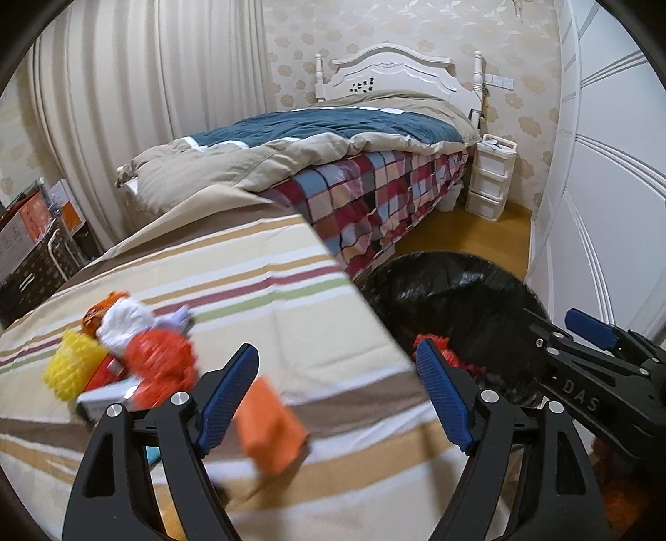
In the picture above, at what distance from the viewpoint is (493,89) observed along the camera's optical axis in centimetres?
119.6

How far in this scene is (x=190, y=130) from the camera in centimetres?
149.9

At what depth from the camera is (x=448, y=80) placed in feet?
4.40

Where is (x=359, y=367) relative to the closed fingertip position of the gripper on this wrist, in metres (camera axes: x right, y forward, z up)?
(0.017, 0.031, -0.023)

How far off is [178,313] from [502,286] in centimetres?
41.5

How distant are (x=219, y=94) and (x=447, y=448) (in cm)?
239.3

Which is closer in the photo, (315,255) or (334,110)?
(315,255)

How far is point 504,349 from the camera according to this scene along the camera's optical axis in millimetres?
314

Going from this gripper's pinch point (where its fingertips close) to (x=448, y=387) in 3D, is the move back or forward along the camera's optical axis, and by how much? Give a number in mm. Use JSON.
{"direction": "back", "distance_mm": 51}

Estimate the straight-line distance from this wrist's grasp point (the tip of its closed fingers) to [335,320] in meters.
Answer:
0.06

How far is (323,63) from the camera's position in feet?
6.06

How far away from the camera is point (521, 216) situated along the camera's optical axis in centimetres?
159.8

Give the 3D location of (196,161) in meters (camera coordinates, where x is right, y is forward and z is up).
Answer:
(-0.304, 0.459, 0.259)

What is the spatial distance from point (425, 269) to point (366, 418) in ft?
0.93

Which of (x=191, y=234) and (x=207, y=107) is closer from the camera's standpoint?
(x=191, y=234)

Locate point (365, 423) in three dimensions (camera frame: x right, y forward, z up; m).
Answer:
(0.018, 0.133, -0.084)

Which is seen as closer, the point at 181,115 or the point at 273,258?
the point at 273,258

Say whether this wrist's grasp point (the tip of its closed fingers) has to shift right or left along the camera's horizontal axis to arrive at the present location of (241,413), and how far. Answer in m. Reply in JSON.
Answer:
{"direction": "left", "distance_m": 0.052}

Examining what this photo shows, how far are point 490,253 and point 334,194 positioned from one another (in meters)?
1.14

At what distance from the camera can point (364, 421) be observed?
0.439 feet

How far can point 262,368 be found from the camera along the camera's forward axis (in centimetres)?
16.4

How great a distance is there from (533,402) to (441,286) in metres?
0.23

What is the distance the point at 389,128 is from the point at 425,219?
960mm

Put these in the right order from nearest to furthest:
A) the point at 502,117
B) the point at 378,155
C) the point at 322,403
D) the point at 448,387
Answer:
the point at 448,387 < the point at 322,403 < the point at 378,155 < the point at 502,117

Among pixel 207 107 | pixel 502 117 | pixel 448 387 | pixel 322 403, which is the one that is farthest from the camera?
pixel 207 107

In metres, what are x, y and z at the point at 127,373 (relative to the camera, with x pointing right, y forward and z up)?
(-0.177, 0.155, -0.080)

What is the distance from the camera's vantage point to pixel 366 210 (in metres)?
0.69
